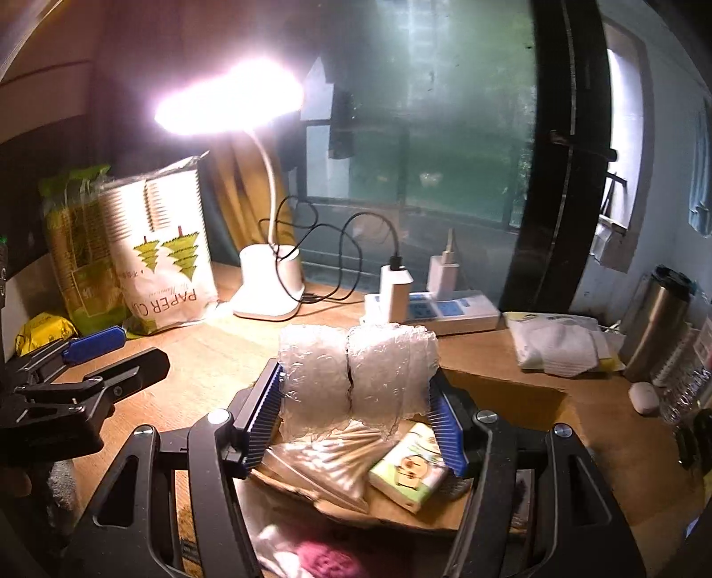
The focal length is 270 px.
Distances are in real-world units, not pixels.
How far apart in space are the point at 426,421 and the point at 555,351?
0.20 metres

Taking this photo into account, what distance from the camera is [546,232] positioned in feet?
1.30

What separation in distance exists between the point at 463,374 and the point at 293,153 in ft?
1.47

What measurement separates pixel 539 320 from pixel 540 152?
0.29 meters

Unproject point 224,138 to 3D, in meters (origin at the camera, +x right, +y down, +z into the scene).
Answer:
(-0.192, -0.228, 0.335)

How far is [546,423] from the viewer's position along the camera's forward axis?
0.623 ft

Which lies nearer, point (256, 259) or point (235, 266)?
point (256, 259)

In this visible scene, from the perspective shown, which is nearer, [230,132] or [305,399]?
[305,399]

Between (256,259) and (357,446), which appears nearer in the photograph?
(357,446)

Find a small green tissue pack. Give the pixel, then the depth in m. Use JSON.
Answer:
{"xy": [410, 471], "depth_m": 0.169}

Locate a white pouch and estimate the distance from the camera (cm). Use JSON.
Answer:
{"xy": [556, 343], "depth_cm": 28.2}

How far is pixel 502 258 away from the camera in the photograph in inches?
18.69

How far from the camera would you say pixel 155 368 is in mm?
117

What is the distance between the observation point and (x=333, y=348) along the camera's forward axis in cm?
10.6

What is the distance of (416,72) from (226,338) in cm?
50.9

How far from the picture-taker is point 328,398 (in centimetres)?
10.1

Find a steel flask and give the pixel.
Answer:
[654,320]

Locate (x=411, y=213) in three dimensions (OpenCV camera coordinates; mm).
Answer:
(108, -140, 478)

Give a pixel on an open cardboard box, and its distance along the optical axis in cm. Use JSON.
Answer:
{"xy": [503, 387], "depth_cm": 19.7}

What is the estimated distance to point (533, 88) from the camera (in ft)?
0.96

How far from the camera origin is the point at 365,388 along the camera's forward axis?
0.10m
